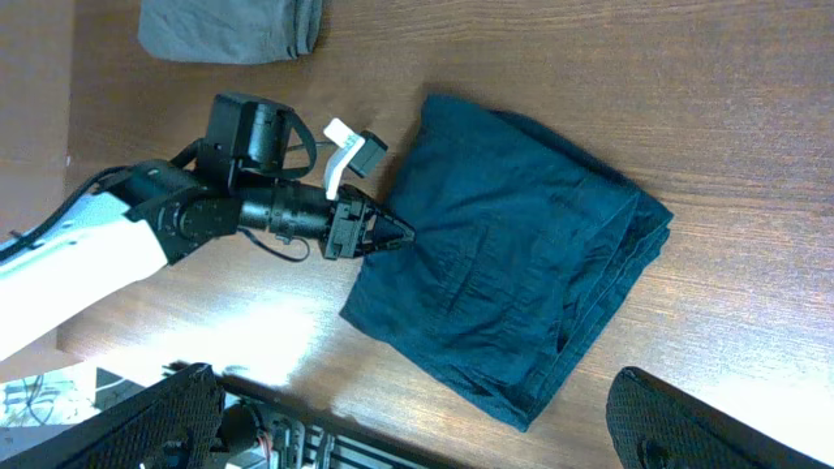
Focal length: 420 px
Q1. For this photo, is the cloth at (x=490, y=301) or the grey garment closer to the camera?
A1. cloth

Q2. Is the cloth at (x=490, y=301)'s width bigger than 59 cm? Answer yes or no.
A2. no

